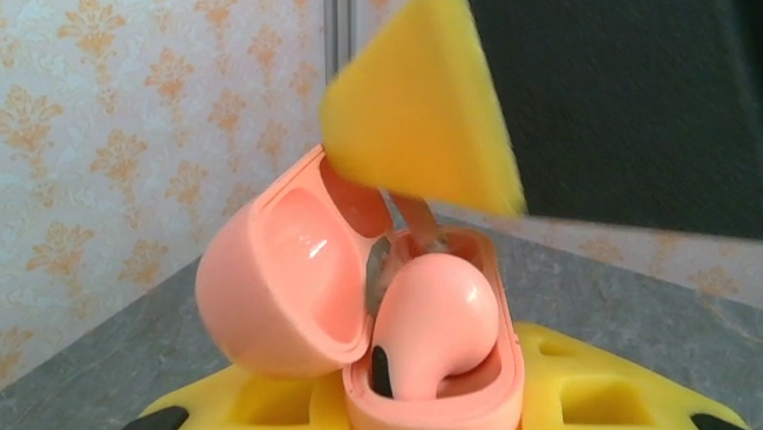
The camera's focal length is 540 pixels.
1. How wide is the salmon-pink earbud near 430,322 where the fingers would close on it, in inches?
0.6 in
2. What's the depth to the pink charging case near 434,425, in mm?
54 mm
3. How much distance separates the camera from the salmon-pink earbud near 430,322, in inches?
2.3 in
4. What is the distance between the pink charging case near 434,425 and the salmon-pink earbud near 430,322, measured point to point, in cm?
1.0 cm
